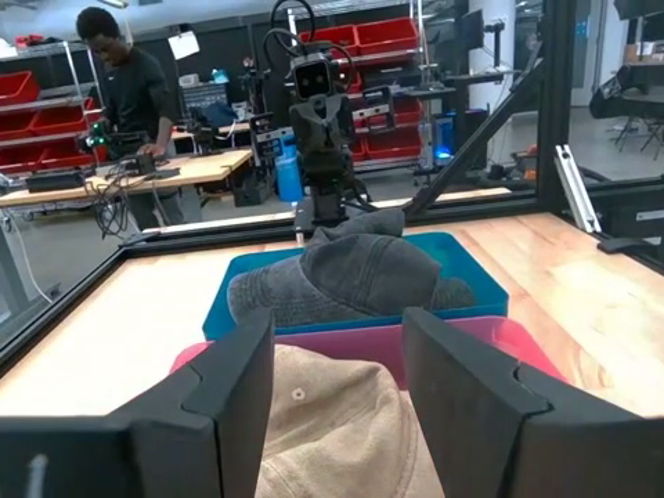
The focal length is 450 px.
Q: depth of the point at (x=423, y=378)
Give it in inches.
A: 3.6 in
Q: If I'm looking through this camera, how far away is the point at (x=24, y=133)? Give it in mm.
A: 4244 mm
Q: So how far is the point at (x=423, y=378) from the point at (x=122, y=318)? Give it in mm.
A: 574 mm
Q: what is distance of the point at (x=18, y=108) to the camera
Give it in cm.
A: 420.5 cm
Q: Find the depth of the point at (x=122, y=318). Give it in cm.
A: 57.8 cm
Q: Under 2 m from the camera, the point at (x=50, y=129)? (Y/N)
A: N
